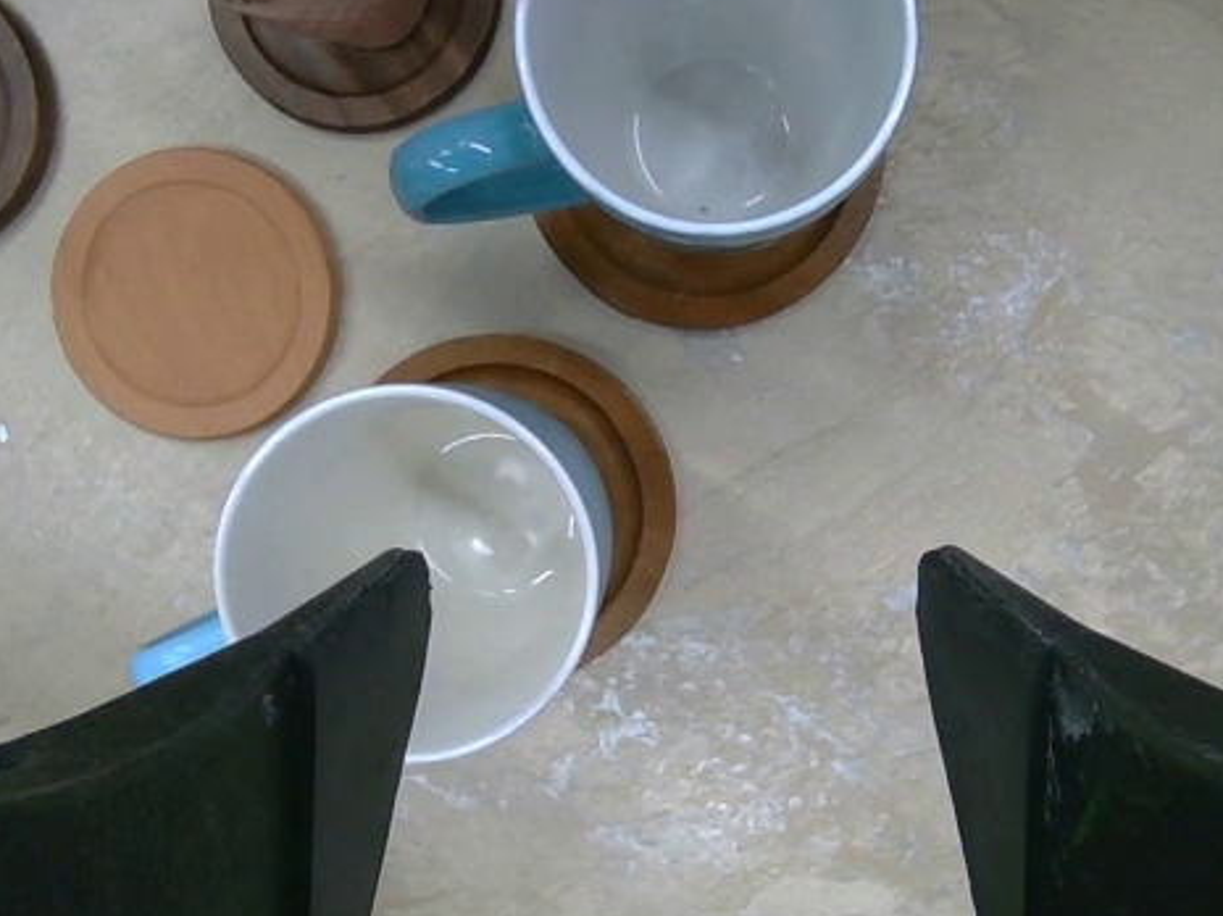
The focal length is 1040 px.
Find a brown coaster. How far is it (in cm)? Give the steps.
Location: (193, 259)
Endpoints: (194, 151), (194, 438)
Size in the image = 438 − 151 = 287 px
Actual size ≈ 8.9 cm
Depth = focal length × actual size / size in the image = 1040 × 8.9 / 287 = 32.3 cm
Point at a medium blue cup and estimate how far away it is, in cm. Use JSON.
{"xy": [719, 14], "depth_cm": 27.5}
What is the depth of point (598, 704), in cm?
33.6
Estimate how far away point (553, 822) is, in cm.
33.9
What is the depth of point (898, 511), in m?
0.329
